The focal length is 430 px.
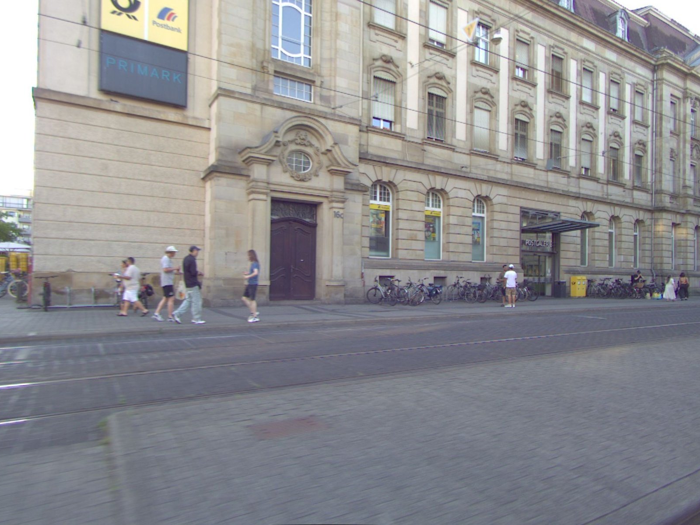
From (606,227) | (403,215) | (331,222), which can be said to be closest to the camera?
(331,222)

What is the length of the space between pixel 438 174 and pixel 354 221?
6.14 m

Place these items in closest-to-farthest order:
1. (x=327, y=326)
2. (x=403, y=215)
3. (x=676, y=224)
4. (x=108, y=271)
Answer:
(x=327, y=326), (x=108, y=271), (x=403, y=215), (x=676, y=224)

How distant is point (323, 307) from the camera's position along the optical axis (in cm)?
1508

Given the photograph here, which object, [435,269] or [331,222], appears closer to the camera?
[331,222]

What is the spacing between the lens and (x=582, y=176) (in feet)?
96.5

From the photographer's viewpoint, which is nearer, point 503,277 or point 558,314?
point 558,314

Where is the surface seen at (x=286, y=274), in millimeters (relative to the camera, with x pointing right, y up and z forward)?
(-2591, -497, 17491)

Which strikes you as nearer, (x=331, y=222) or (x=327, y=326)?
(x=327, y=326)

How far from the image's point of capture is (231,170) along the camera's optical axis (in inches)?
615

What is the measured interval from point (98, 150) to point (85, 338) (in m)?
9.17

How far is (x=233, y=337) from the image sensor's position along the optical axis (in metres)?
8.61

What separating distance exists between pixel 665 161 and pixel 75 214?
40.8m

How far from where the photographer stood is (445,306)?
1617cm

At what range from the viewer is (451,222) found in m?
22.8

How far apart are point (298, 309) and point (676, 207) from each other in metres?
34.2

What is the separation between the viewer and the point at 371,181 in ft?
68.2

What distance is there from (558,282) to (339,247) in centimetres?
1656

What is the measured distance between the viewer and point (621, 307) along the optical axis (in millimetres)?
18859

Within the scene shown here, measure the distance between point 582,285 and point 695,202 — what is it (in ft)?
55.3

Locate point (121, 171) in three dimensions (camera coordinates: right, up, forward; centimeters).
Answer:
(-818, 312, 1504)

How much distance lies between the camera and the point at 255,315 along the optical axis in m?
10.8

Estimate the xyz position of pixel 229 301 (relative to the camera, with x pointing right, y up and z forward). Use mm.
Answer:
(-4414, -1366, 15628)
